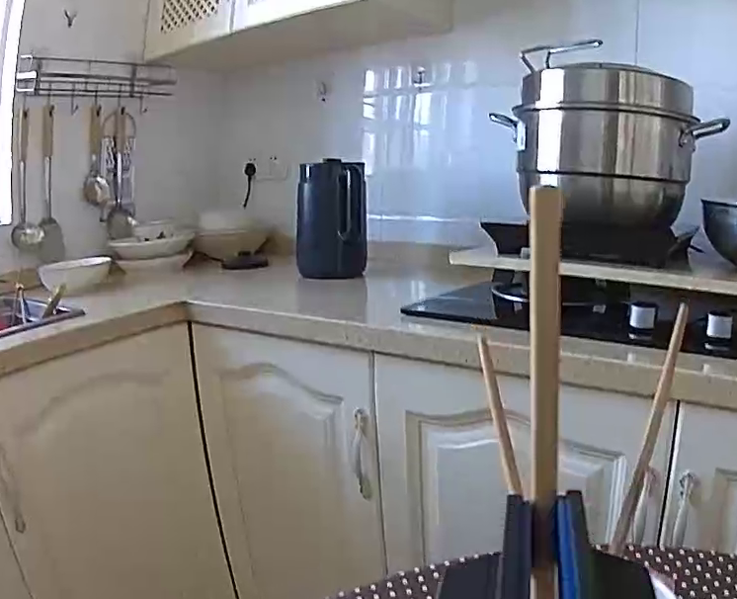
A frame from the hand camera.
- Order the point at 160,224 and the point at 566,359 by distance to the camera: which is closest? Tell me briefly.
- Looks like the point at 566,359.
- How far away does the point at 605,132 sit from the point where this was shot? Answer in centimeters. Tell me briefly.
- About 78.7cm from the camera.
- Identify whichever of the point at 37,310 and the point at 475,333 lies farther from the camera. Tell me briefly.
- The point at 37,310 lies farther out.
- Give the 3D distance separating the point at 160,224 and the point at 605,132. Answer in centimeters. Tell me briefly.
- Just about 108.5cm.
